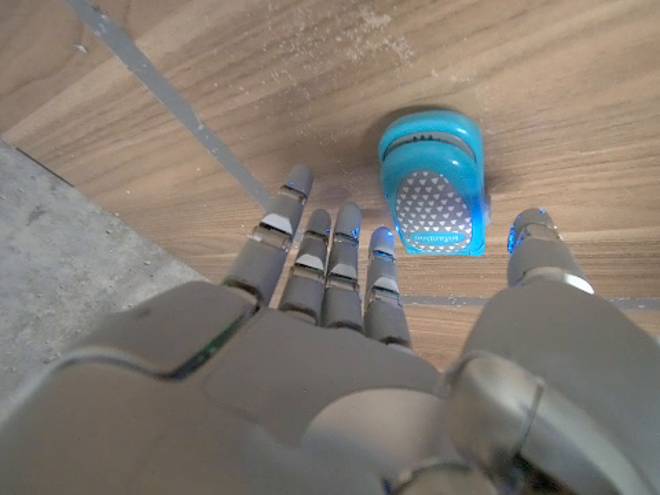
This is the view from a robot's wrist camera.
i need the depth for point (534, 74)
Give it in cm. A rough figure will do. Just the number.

12

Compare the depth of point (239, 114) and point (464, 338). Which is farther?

point (464, 338)

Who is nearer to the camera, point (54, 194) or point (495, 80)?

point (495, 80)

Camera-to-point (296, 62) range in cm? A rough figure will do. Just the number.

15

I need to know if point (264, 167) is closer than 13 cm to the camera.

no

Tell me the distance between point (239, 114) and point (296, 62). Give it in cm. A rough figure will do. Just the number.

5

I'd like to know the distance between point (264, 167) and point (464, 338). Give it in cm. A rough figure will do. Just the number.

29

